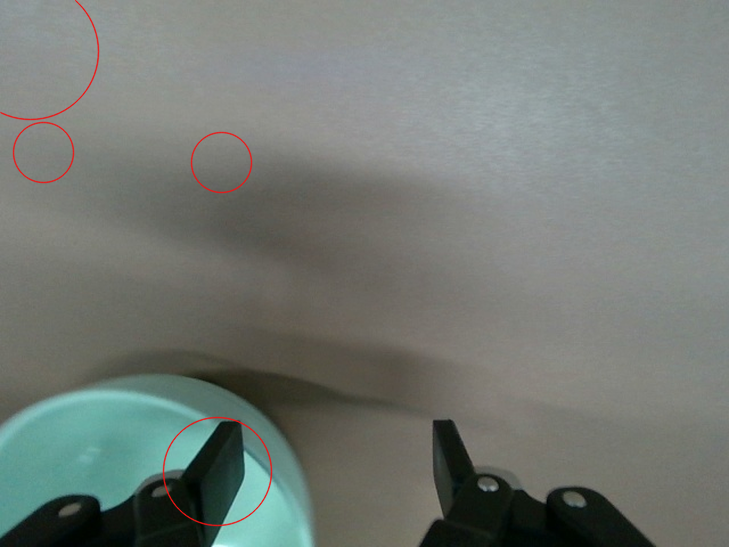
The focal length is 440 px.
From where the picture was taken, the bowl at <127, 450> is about 20 centimeters away.
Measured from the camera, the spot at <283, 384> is 20 centimeters away.
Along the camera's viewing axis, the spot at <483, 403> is 19 centimeters out.
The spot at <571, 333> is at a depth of 18 centimeters.
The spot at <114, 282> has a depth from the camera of 19 centimeters.
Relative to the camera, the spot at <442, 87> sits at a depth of 16 centimeters.
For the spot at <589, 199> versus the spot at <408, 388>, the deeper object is the spot at <408, 388>.
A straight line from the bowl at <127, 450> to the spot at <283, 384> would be 8 centimeters long.
